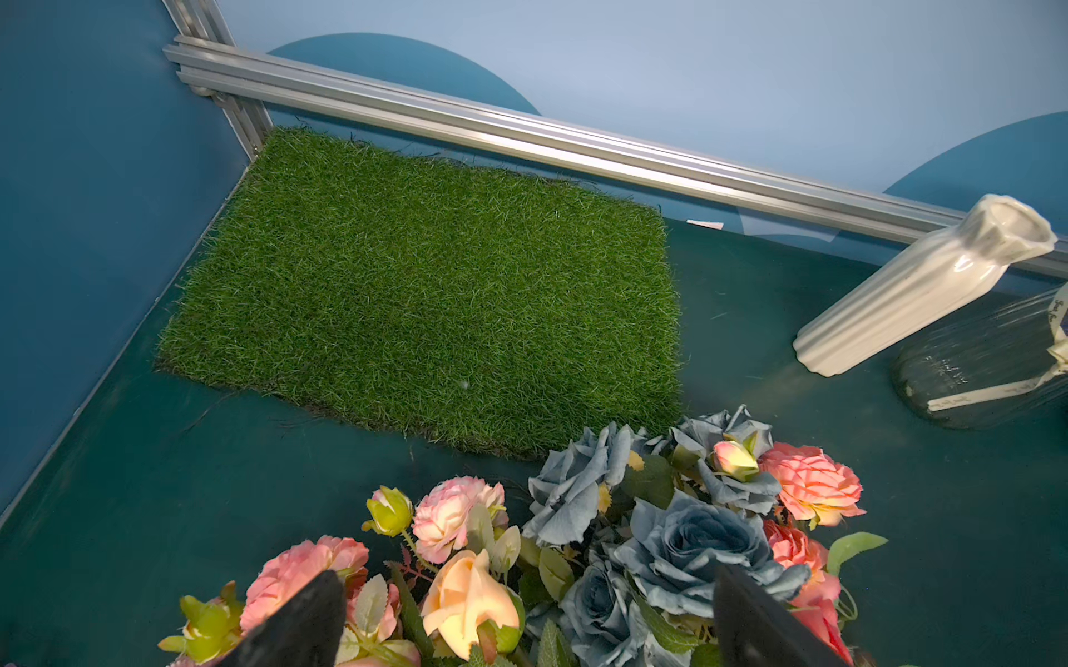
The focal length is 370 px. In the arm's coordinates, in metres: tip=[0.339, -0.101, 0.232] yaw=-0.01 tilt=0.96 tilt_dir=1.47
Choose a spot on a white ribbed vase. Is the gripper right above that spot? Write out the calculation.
White ribbed vase: pixel (947, 269)
Where the gripper would land: (495, 574)
Error right in the image ≈ 0.324 m
Error up in the image ≈ 0.186 m
Image right, in the arm's axes = (cos(yaw), sin(yaw)) = (cos(-0.01), sin(-0.01)) = (1.000, -0.010)
Image up, in the arm's axes = (-sin(yaw), cos(yaw)) = (0.010, 1.000)
Move = error right × image right + error up × image up = 0.324 × (1.000, -0.010) + 0.186 × (0.010, 1.000) = (0.326, 0.183) m
Target = tip + move = (0.339, -0.101) + (0.326, 0.183) = (0.665, 0.082) m
Length of the move = √(0.326² + 0.183²) = 0.374 m
Lined up (within 0.02 m)? 0.374 ≥ 0.02, so no
